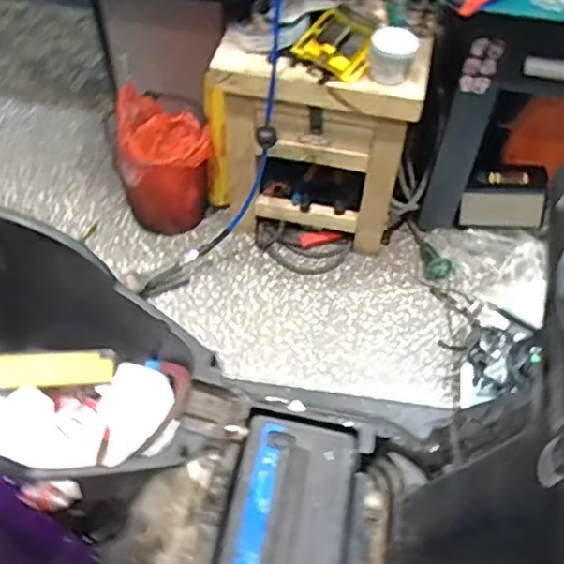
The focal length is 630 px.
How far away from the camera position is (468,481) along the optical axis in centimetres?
80.2

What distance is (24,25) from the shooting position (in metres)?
2.216

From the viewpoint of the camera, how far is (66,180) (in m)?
1.904

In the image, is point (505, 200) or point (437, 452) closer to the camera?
point (437, 452)

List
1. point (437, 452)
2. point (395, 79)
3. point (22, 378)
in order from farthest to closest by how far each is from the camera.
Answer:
point (395, 79), point (437, 452), point (22, 378)

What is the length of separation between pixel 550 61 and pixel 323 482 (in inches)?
37.26

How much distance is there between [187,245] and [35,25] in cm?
107.5

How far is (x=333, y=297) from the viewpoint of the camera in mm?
1719

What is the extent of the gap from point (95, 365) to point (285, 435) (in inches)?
13.70

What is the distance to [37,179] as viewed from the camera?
1.933 meters

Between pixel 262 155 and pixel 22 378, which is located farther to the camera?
pixel 262 155

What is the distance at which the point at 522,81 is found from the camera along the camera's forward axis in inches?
53.42

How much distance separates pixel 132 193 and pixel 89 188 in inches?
9.93

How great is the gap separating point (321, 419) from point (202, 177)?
0.897m

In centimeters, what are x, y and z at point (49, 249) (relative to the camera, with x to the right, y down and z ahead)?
(-27.5, -3.8, 74.6)

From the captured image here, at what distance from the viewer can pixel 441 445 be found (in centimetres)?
98.9

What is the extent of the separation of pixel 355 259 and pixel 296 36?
2.158 feet

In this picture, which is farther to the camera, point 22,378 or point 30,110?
point 30,110

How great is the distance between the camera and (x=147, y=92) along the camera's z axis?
1629 millimetres

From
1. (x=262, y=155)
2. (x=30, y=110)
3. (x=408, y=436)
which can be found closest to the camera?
(x=408, y=436)

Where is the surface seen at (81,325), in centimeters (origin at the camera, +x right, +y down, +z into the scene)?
(-26.9, 5.9, 85.1)

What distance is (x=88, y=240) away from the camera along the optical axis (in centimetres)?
178.8

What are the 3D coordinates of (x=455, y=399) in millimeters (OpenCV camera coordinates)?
(428, 289, 1564)
